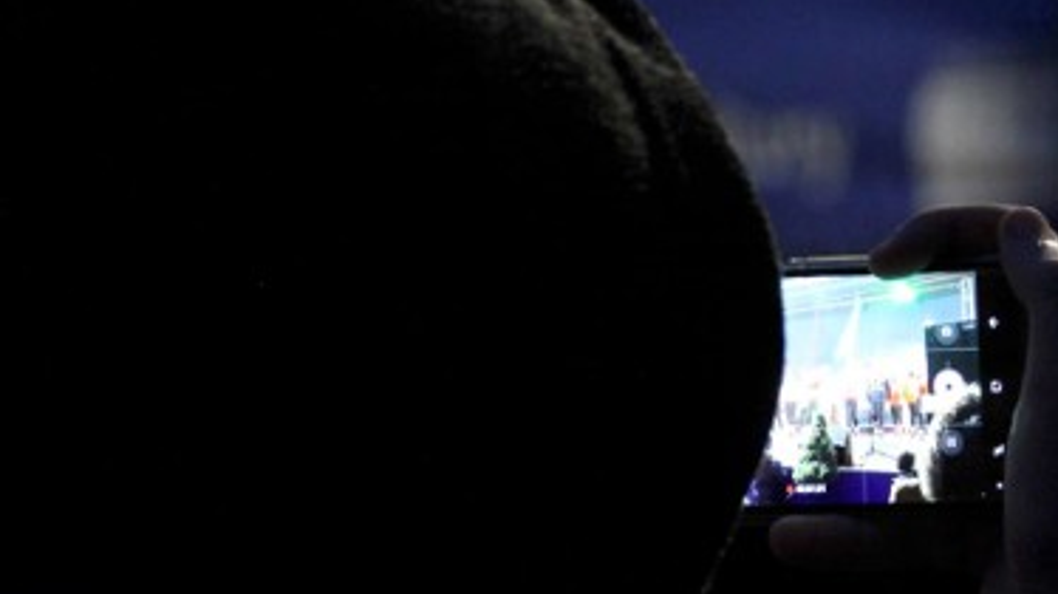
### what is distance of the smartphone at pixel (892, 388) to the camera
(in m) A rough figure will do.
I'd estimate 1.14 meters.

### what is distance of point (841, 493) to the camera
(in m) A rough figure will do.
I'd estimate 1.11 meters.

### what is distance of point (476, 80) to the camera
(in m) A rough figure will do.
I'd estimate 0.93 meters.

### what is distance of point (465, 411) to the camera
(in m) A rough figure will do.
I'd estimate 0.93 meters.

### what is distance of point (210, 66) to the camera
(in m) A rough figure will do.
I'd estimate 0.92 meters.

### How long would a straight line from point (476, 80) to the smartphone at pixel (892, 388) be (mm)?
251 millimeters

